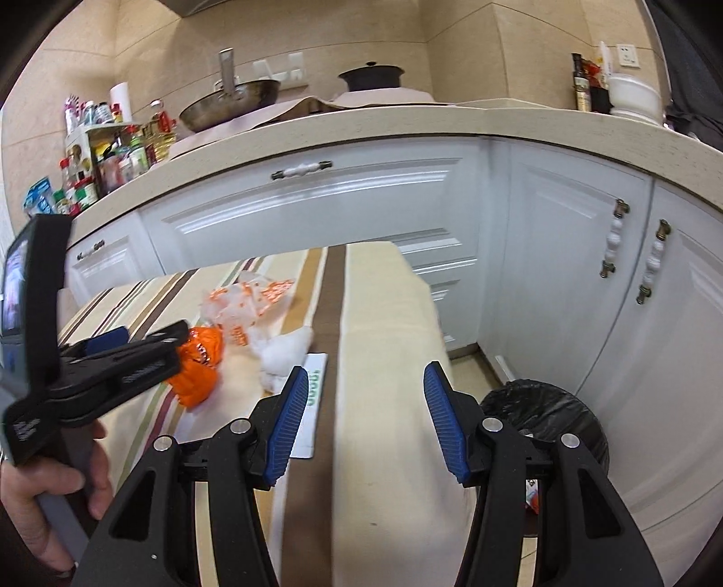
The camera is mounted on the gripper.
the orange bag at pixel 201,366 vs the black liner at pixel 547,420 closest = the orange bag
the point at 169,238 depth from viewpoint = 0.504 m
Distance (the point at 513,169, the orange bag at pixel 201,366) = 0.626 m
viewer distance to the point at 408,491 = 0.131 m
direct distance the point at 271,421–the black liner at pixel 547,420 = 0.501 m
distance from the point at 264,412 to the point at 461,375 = 0.902 m
